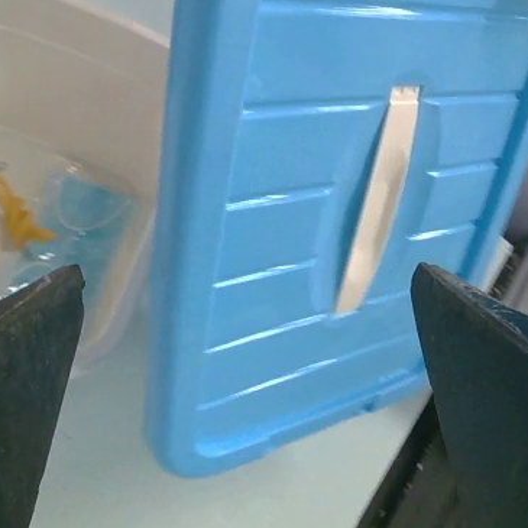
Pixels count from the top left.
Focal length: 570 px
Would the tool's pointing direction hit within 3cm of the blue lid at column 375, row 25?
no
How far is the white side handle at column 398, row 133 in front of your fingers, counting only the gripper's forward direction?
13cm
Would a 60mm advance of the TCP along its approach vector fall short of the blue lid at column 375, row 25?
yes
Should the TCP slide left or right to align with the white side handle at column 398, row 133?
right
